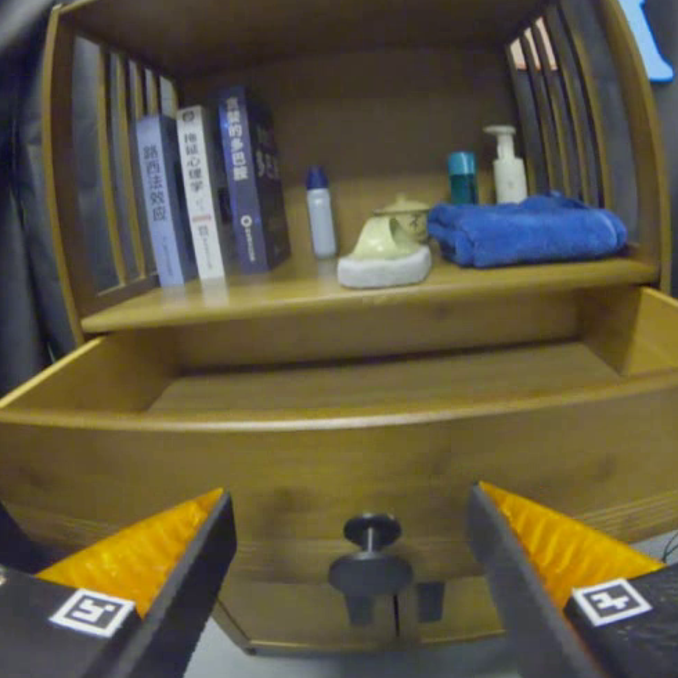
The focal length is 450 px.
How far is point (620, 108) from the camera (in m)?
0.657
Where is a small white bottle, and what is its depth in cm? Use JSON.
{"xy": [509, 168], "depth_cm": 56.8}
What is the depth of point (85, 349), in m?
0.344
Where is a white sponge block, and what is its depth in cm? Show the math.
Pixel: (368, 271)
Edge pixels: (338, 275), (431, 263)
Span in the image = √((431 - 338)² + (275 - 263)²) = 94 px
True span ≈ 7.9 cm
Distance from the camera = focal length · true span / span in the image = 450 · 7.9 / 94 = 37.8 cm
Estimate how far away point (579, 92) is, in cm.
42.2
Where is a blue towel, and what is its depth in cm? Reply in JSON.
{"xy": [545, 230], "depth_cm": 38.3}
